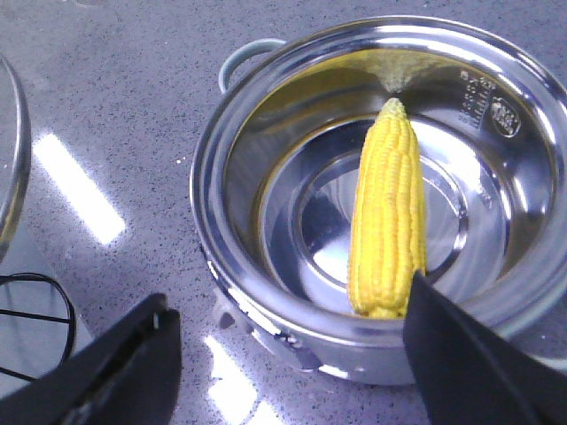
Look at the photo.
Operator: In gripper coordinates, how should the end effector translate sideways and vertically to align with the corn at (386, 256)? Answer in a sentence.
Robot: To center the corn at (386, 256) on the tool axis, the gripper moves 6 cm right and 6 cm down.
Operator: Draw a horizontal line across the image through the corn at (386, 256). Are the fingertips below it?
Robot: Yes.
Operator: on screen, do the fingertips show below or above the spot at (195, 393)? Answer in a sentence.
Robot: In the photo, the fingertips are above the spot at (195, 393).
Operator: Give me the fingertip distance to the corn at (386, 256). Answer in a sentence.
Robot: The straight-line distance between the gripper tips and the corn at (386, 256) is 17 cm.
